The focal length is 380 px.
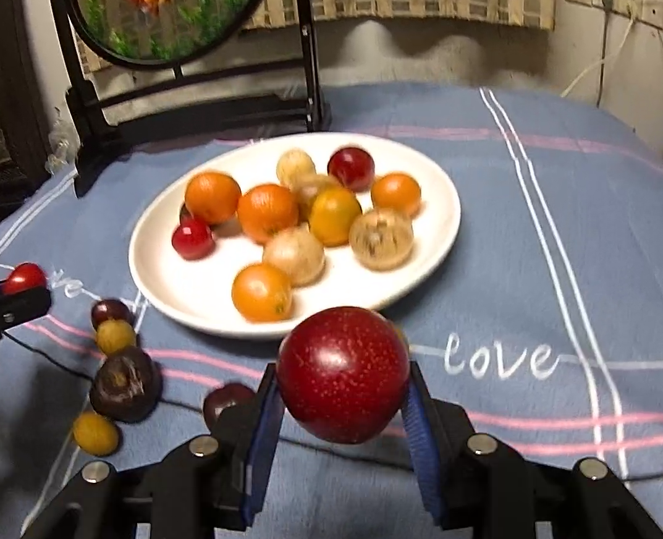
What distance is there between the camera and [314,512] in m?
0.149

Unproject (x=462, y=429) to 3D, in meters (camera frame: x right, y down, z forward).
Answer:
(0.031, 0.038, 0.081)

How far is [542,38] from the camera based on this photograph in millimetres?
766

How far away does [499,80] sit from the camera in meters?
0.889

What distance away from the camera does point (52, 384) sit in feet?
0.705

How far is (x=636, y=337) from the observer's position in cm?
17.8

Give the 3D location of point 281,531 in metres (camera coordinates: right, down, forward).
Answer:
(-0.024, 0.120, 0.143)

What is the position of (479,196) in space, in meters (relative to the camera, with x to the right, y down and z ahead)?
(0.126, -0.063, 0.304)

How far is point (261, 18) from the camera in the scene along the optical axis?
0.774m

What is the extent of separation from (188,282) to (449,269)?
188mm

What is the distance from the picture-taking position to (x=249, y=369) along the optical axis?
0.703 ft

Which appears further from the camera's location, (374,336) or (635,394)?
(635,394)

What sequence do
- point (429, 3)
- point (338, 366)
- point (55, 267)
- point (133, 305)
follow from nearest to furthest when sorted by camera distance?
point (338, 366) → point (133, 305) → point (55, 267) → point (429, 3)

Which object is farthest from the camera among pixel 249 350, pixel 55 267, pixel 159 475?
pixel 55 267

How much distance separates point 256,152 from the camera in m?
0.372

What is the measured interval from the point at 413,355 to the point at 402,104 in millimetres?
385

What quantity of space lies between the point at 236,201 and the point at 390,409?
0.222m

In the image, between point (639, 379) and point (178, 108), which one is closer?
point (639, 379)

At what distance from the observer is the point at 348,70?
3.199ft

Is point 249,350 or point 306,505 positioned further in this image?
point 249,350

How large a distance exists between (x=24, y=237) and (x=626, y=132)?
831 mm

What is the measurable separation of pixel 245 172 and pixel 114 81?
3.836 feet
